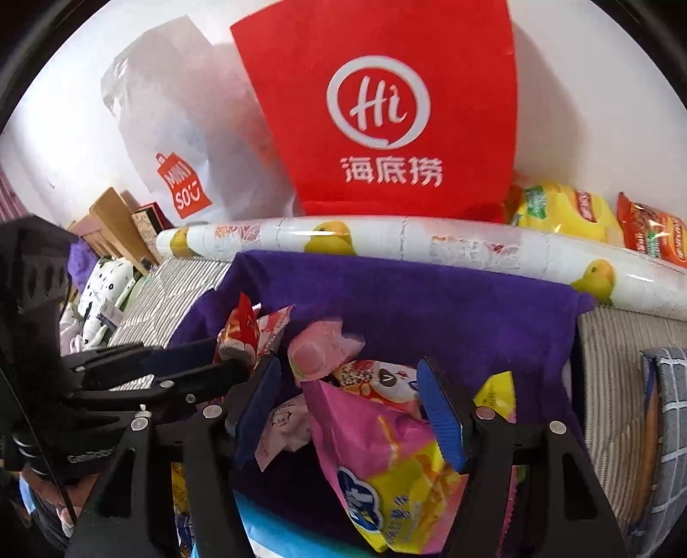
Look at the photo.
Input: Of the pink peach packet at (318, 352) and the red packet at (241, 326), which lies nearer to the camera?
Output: The red packet is the nearer one.
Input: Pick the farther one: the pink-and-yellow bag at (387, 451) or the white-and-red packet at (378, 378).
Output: The white-and-red packet is the more distant one.
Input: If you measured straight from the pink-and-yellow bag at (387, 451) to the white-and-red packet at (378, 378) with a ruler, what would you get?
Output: roughly 6.7 centimeters
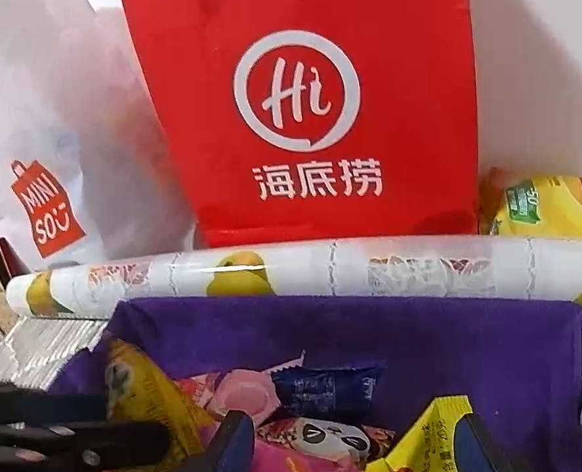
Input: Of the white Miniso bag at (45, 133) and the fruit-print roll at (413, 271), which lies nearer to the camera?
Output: The fruit-print roll is the nearer one.
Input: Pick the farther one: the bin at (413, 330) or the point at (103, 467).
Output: The bin at (413, 330) is the more distant one.
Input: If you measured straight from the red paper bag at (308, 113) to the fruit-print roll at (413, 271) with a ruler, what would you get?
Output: roughly 12.0 centimeters
